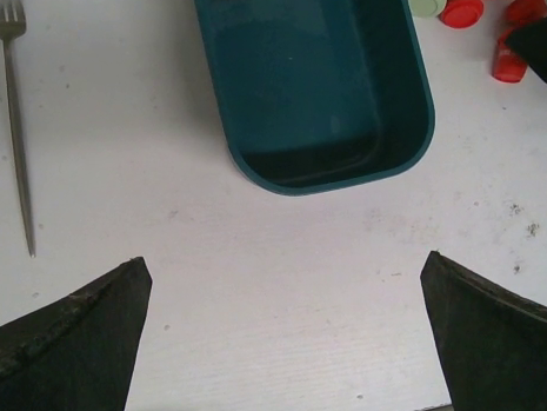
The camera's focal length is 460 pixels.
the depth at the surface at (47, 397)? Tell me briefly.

It's 8.7 cm away.

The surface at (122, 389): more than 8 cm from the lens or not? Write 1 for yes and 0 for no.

1

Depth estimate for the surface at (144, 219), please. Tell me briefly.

That's 36.2 cm.

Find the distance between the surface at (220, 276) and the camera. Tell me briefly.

The camera is 37.4 cm from the surface at (220, 276).

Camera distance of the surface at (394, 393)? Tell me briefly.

That's 39.9 cm.

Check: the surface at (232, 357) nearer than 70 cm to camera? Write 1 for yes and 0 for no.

1

